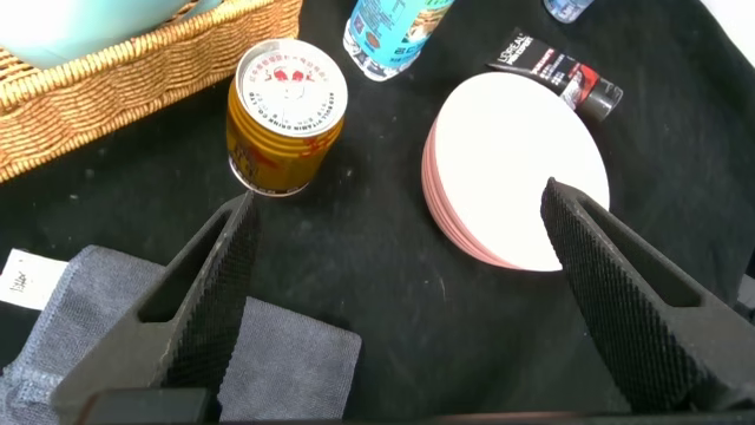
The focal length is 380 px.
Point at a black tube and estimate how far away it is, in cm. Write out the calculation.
Pixel: (527, 58)
Opposite edges: (505, 48), (614, 107)
Apparent span = √((614 − 505)² + (107 − 48)²) = 124 px
Actual span ≈ 11.9 cm
Depth = focal length × actual span / apparent span = 380 × 11.9 / 124 = 36.5 cm
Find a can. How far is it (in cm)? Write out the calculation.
Pixel: (289, 93)
Opposite edges: (228, 108), (341, 128)
Apparent span = √((341 − 228)² + (128 − 108)²) = 115 px
Actual span ≈ 6.0 cm
Depth = focal length × actual span / apparent span = 380 × 6.0 / 115 = 19.8 cm
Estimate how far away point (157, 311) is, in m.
0.078
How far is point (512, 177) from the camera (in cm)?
27.3
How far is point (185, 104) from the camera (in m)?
0.269
